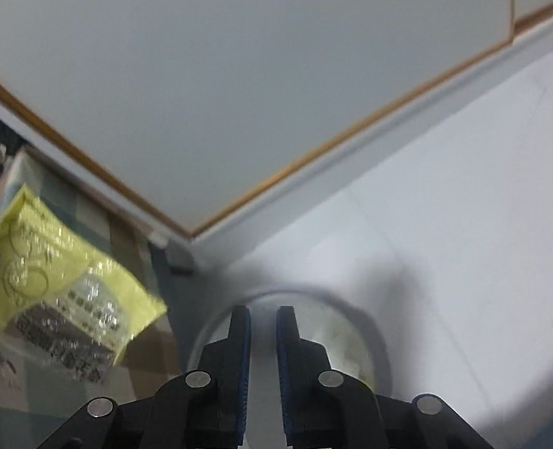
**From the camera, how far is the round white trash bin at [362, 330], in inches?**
Close to 10.6 in.

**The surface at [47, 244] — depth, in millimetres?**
That's 155 mm.

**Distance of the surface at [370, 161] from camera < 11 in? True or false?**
False

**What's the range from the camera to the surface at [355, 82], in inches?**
I'd say 17.0 in.

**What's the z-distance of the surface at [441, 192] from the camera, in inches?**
Maybe 20.5 in.

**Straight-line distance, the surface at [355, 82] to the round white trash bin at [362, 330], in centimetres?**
approx 34.5 cm

